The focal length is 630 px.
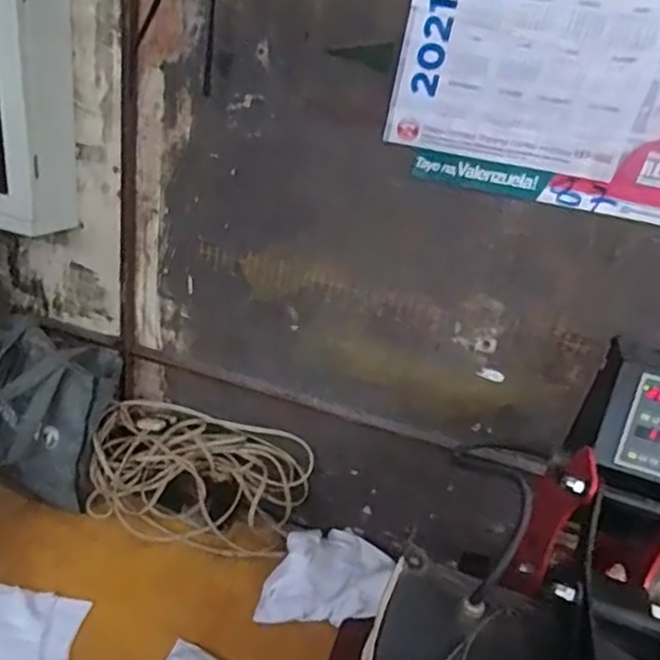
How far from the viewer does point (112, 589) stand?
0.873 metres

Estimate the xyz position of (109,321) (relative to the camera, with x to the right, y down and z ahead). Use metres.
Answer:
(-0.380, -0.013, 1.035)

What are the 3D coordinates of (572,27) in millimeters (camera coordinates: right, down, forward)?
(251, -318, 737)

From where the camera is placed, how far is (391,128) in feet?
2.657

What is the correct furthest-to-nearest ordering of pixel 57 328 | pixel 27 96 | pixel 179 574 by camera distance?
1. pixel 57 328
2. pixel 179 574
3. pixel 27 96

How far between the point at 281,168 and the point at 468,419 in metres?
0.448

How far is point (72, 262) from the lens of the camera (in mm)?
1019

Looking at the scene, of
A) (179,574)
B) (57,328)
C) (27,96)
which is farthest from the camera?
(57,328)

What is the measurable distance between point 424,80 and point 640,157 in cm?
25.4

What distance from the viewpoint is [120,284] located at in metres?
1.001

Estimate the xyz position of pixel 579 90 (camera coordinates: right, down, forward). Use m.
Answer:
(0.267, -0.259, 0.758)

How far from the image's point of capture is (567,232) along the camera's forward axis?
82.0cm

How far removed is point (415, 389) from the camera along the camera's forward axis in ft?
3.140

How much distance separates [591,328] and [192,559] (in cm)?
66.7

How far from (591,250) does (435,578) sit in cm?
44.3

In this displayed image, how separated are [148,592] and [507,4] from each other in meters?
0.880

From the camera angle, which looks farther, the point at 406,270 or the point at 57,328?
the point at 57,328

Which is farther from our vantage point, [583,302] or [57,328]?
[57,328]

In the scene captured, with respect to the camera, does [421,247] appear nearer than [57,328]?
Yes

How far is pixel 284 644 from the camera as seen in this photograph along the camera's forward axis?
857 millimetres

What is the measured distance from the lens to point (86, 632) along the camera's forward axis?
2.635 ft

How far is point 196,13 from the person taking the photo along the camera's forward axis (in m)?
0.800

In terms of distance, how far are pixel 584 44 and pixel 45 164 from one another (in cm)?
68.2
